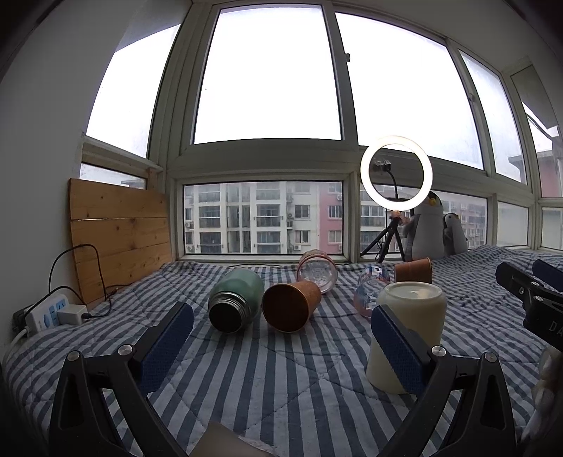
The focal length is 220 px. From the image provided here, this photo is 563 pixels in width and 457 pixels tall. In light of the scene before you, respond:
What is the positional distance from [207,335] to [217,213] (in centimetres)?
61.9

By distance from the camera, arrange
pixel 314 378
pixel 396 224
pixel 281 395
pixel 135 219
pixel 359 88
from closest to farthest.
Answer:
pixel 281 395, pixel 314 378, pixel 135 219, pixel 396 224, pixel 359 88

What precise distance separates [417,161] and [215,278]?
2.805ft

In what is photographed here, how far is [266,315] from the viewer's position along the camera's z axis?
306 millimetres

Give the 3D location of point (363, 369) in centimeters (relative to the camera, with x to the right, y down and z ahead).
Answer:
(8.6, 13.9, 19.1)

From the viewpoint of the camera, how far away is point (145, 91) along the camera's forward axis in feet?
1.858

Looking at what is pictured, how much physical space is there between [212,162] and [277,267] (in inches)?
17.93

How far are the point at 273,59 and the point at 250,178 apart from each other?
1.902 ft

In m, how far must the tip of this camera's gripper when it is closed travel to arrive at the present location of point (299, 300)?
0.203

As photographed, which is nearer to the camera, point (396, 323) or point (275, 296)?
point (396, 323)

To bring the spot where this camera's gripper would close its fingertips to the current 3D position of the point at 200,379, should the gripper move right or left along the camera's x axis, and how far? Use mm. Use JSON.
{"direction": "left", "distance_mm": 84}

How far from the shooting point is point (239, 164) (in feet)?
2.442

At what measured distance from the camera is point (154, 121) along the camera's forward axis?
2.188 feet

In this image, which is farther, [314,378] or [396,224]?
[396,224]

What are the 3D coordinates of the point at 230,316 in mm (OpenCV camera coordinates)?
(-68, 99, 264)

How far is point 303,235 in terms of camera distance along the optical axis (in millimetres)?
822

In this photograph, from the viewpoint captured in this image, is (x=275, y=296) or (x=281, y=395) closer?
(x=281, y=395)

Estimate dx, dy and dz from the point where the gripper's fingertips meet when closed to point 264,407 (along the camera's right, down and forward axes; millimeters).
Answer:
(-16, 110, 15)

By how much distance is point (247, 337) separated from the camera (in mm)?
269

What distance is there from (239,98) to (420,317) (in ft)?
3.024

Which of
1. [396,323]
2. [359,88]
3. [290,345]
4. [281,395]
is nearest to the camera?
[396,323]

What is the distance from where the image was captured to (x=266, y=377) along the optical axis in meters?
0.188

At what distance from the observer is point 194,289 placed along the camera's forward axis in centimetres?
44.8

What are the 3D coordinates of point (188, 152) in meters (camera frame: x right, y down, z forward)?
(-0.368, -0.339, 0.738)

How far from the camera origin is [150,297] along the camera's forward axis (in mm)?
379

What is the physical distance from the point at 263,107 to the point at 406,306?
0.851m

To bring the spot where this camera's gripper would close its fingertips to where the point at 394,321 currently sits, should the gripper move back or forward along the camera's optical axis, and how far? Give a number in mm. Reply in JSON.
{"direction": "back", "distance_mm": 44}
